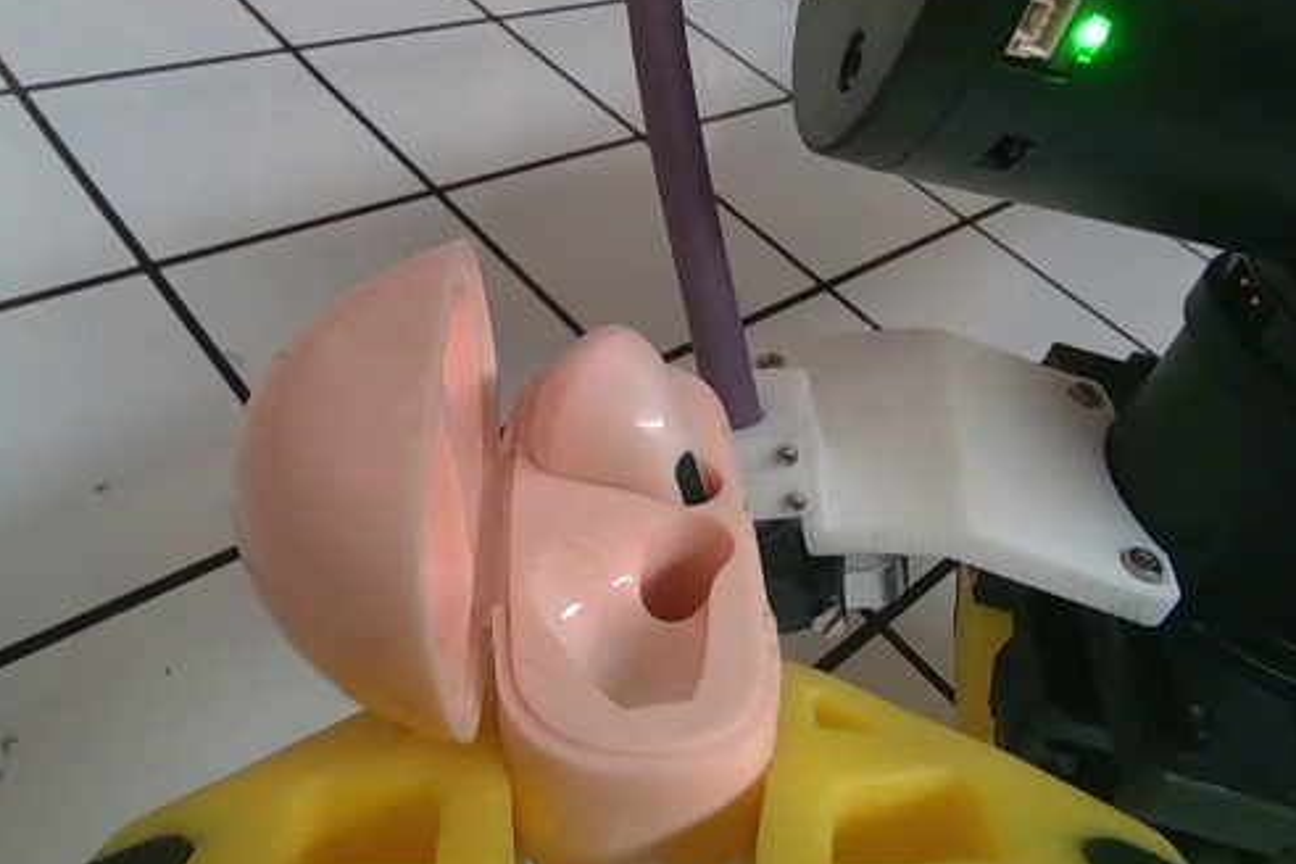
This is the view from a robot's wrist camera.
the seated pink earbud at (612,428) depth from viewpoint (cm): 8.5
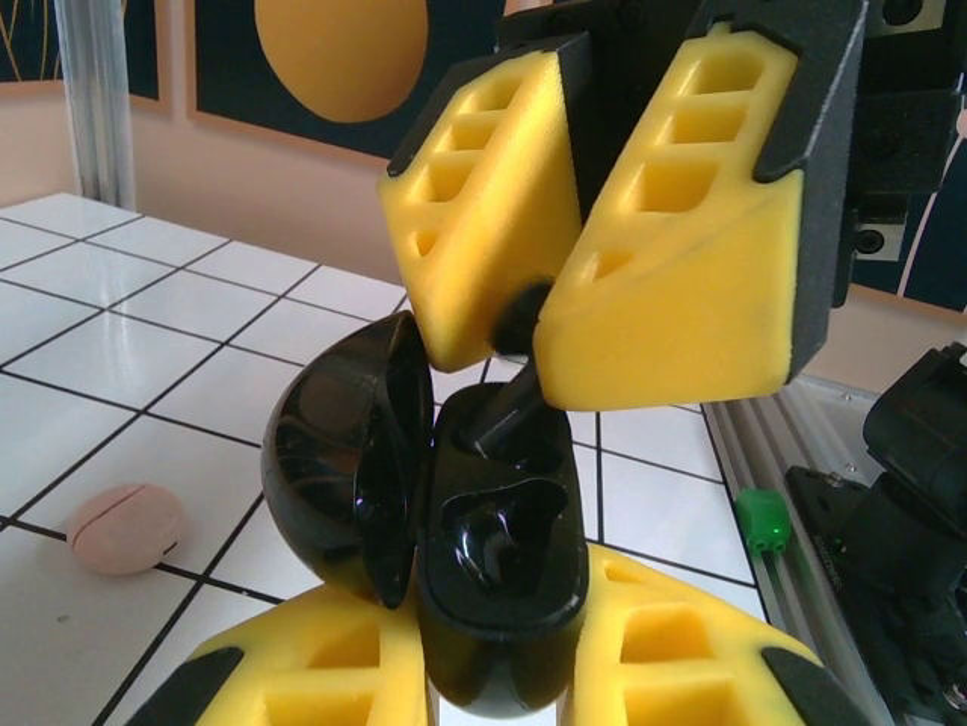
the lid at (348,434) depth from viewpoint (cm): 6.5
